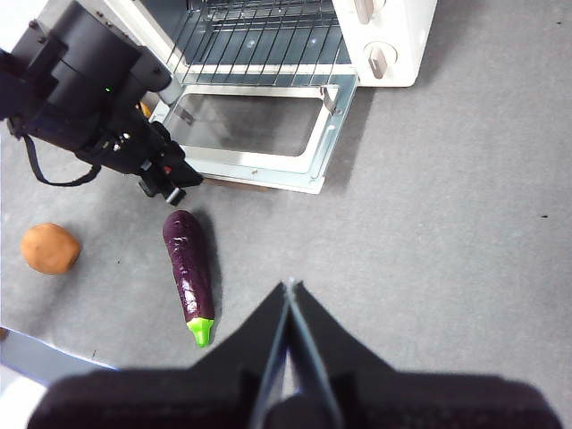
So which is further, the spot at pixel (98, 103) or the spot at pixel (257, 358)?
=> The spot at pixel (98, 103).
In this image, is the oven door at (260, 124) over 23 centimetres away from the camera? (Y/N)
=> Y.
In this picture, how far from the camera is the spot at pixel (522, 62)?
=> 46.1 centimetres.
Depth reading at the spot at pixel (128, 358)?
=> 48.2 centimetres.
farther from camera: the spot at pixel (114, 193) or the spot at pixel (116, 150)?
=> The spot at pixel (114, 193).
From the camera, how far is the spot at pixel (471, 91)?
=> 46.8 centimetres.
